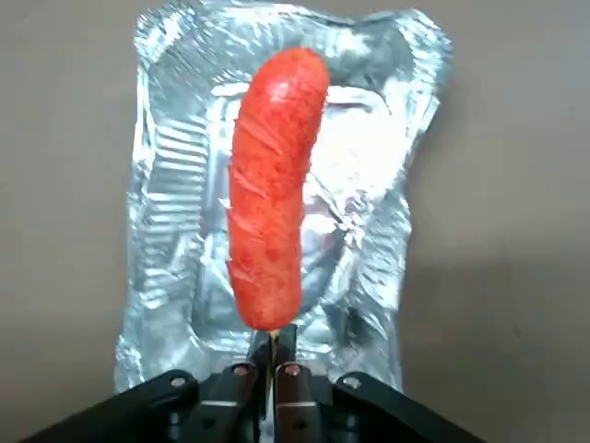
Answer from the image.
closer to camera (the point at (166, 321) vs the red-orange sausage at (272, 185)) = the red-orange sausage at (272, 185)
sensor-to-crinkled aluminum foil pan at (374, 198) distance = 186 millimetres
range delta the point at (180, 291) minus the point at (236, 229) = 106 millimetres
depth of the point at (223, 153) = 215 millimetres
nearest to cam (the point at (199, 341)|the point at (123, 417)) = the point at (123, 417)
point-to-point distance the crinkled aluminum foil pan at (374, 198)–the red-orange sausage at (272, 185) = 97 millimetres
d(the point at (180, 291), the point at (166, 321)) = 19 millimetres
